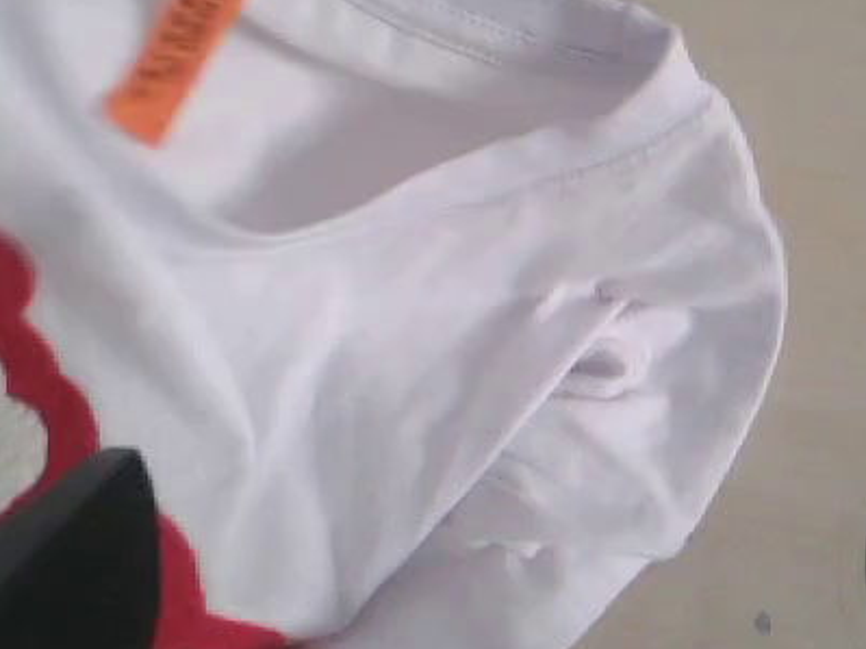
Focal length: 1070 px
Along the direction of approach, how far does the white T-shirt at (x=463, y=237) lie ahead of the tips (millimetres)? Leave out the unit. 185
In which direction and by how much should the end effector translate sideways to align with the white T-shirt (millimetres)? left: 14
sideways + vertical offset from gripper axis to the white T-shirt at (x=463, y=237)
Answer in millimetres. left: 14 and down: 36
